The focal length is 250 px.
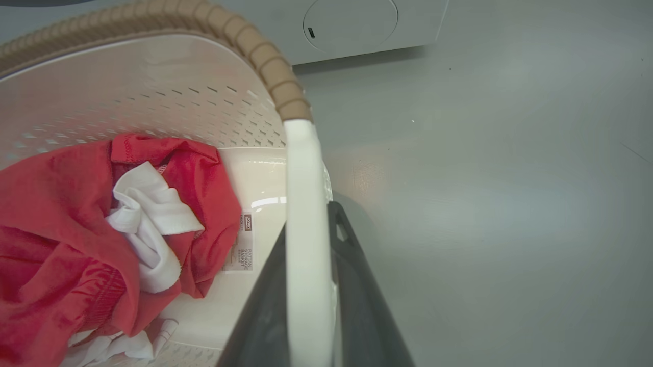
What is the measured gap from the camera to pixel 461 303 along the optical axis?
0.636 feet

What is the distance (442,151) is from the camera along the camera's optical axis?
0.672 feet

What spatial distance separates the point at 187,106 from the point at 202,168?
0.054 m

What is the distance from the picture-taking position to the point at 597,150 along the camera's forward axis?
178mm

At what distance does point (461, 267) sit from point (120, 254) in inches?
9.51

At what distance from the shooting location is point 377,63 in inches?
8.71

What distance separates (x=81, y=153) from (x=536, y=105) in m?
0.346

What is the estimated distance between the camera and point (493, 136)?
0.196 meters

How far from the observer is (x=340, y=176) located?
0.224m

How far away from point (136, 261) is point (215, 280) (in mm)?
73

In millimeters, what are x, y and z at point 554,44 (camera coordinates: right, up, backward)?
(180, 125, -188)

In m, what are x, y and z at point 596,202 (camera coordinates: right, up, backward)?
(0.199, 0.001, -0.177)

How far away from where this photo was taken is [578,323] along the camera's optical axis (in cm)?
17.6

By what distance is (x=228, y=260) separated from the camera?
227 millimetres

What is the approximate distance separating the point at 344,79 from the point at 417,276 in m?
0.183

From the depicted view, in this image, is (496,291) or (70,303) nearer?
(70,303)

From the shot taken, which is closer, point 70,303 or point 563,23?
point 70,303

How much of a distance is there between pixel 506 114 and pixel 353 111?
4.82 inches

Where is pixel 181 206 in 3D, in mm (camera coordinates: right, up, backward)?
(-109, -2, -189)

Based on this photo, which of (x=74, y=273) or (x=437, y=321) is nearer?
(x=74, y=273)

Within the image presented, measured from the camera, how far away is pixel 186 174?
0.664 feet
